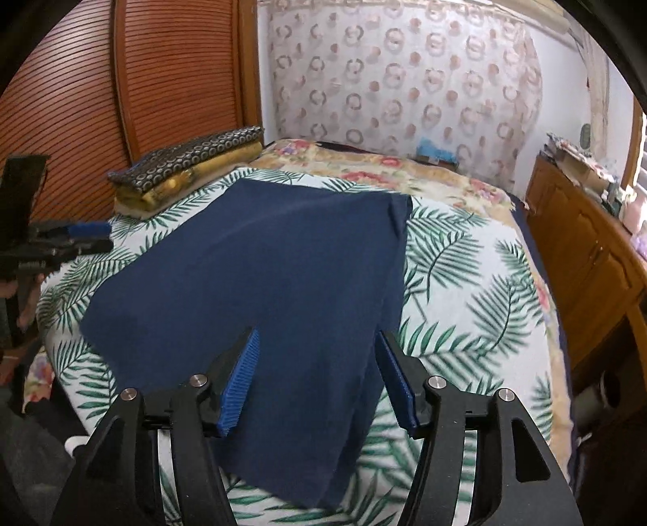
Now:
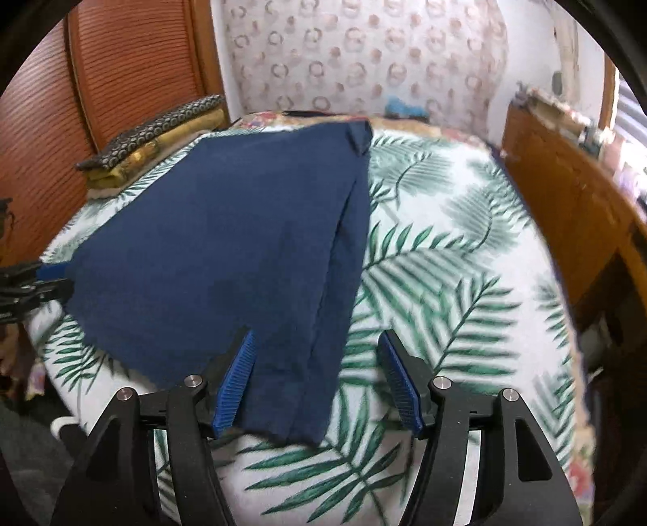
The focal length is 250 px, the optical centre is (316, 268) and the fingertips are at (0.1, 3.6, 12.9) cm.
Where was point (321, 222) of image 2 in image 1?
[355, 307]
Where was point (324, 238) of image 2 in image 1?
[356, 326]
